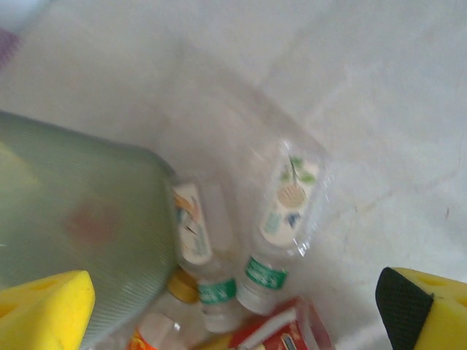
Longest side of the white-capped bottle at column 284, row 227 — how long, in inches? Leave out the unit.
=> 6.3
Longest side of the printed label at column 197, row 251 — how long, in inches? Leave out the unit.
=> 3.1
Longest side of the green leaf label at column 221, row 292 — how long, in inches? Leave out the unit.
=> 1.5
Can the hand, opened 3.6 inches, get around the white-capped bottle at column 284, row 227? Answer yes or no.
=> Yes.
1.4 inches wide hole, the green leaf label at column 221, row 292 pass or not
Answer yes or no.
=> Yes.
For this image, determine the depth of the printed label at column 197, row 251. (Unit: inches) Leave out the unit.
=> 11.0
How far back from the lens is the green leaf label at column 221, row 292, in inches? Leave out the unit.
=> 11.2
